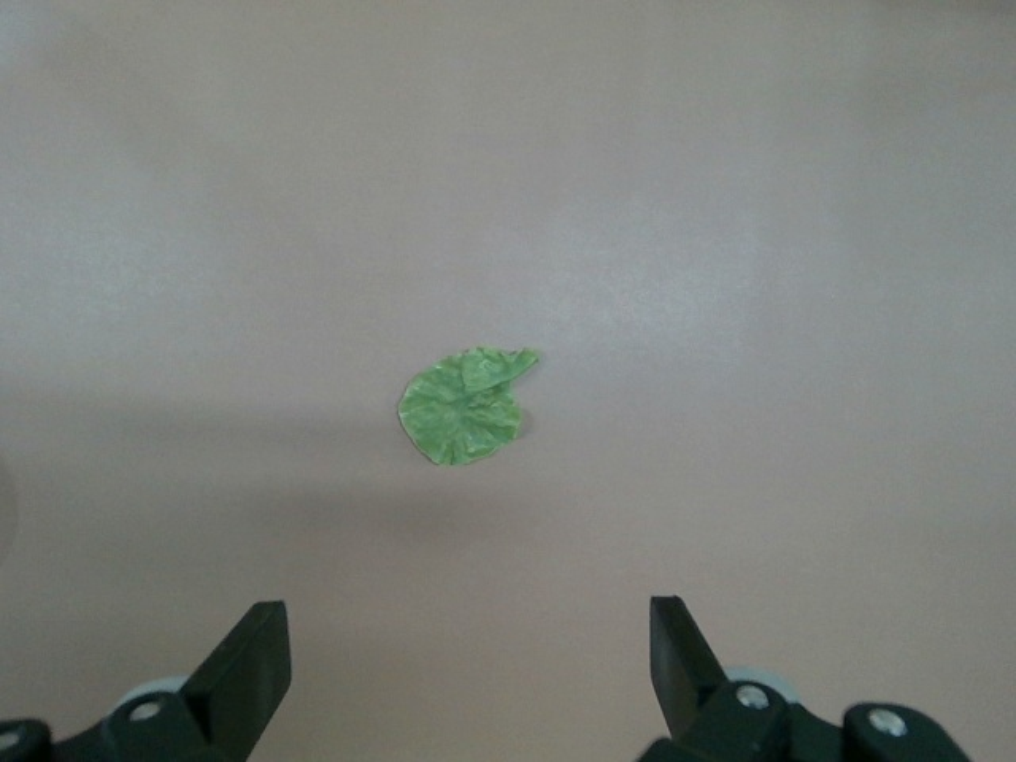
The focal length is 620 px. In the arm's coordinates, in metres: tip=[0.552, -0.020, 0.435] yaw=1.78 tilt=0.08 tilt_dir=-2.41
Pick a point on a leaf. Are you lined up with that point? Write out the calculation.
Leaf: pixel (461, 413)
Spot straight below the gripper: (515, 423)
Error right in the picture ≈ -0.052 m
Error up in the picture ≈ 0.011 m
Picture right, in the arm's axes = (cos(yaw), sin(yaw)) = (cos(1.78), sin(1.78)) = (-0.208, 0.978)
Picture up, in the arm's axes = (-sin(yaw), cos(yaw)) = (-0.978, -0.208)
Move = error right × picture right + error up × picture up = -0.052 × (-0.208, 0.978) + 0.011 × (-0.978, -0.208) = (0.000, -0.053) m
New position = tip + move = (0.552, -0.020) + (0.000, -0.053) = (0.552, -0.073) m
Length of the move = √(0.000² + (-0.053)²) = 0.053 m
Lined up (within 0.02 m)? 0.053 ≥ 0.02, so no
